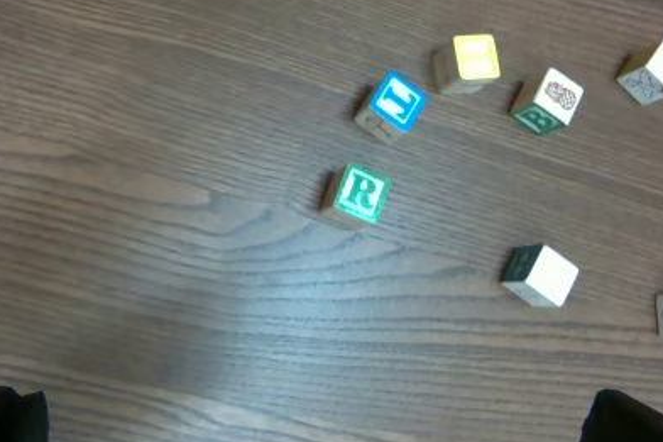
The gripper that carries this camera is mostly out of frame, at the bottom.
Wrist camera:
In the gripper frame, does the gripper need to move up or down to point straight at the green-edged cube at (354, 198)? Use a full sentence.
In the gripper's own frame, pointing straight at the green-edged cube at (354, 198) requires the gripper to move down.
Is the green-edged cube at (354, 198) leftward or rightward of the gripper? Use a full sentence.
In the photo, the green-edged cube at (354, 198) is found to the right of the gripper.
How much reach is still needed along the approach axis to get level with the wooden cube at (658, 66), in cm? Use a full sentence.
Along the gripper's pointing direction, the wooden cube at (658, 66) lies ahead of the fingertips by 33.6 centimeters.
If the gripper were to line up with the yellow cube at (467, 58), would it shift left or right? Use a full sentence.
To bring the tool in line with the yellow cube at (467, 58), nudge it right.
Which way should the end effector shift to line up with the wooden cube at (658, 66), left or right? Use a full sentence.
Relative to the end effector, the wooden cube at (658, 66) falls on the right.
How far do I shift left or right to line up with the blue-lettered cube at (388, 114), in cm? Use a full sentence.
Taken left-right from the claw, the blue-lettered cube at (388, 114) is located 6.1 centimeters right.
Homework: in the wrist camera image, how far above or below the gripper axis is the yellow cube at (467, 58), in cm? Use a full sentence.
Looking through the wrist camera, the vertical separation between the gripper's forward line and the yellow cube at (467, 58) is 1.3 centimeters up.
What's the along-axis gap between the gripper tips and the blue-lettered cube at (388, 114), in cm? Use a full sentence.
Along the gripper's pointing direction, the blue-lettered cube at (388, 114) lies ahead of the fingertips by 26.9 centimeters.
